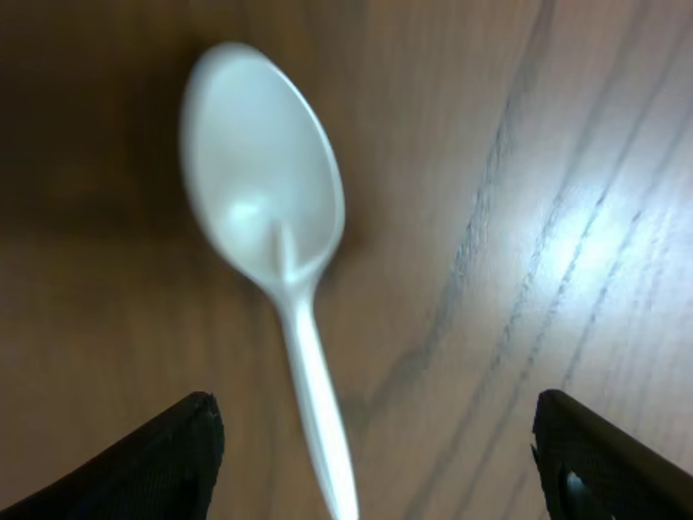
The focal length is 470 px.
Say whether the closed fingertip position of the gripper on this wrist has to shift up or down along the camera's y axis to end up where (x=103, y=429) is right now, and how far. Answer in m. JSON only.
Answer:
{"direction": "down", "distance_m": 0.021}

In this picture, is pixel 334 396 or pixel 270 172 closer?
pixel 270 172

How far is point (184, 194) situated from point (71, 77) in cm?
3.8

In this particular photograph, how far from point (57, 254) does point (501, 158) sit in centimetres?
12.7

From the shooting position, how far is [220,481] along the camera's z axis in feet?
0.550

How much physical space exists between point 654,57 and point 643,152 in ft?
0.082

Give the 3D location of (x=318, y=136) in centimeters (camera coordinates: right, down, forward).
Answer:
(-0.7, -3.2, 12.1)

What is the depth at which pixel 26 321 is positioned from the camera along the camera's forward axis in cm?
14.2

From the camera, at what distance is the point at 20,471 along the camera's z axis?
6.42 inches

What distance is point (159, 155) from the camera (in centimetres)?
12.5

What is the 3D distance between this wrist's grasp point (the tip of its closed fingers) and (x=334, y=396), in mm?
61

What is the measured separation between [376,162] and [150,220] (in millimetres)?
64

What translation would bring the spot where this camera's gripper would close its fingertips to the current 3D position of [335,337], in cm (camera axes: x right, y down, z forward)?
(-0.8, -1.0, 5.2)

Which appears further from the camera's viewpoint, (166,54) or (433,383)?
(433,383)

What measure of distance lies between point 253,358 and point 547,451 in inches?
3.58

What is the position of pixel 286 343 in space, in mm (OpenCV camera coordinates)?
(-18, 26, 147)

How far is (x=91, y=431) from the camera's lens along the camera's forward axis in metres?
0.158

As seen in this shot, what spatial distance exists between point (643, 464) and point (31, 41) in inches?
5.91

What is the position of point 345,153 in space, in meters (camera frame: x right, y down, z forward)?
(0.000, -0.029, 0.126)

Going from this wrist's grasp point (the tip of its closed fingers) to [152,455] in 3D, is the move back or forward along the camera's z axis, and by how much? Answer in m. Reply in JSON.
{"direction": "back", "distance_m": 0.025}

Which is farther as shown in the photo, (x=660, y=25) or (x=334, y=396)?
(x=334, y=396)

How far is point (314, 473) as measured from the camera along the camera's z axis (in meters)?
0.167

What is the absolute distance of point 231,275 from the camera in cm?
13.8

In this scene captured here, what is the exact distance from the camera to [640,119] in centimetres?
12.4

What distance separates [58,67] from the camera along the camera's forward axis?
0.116 meters
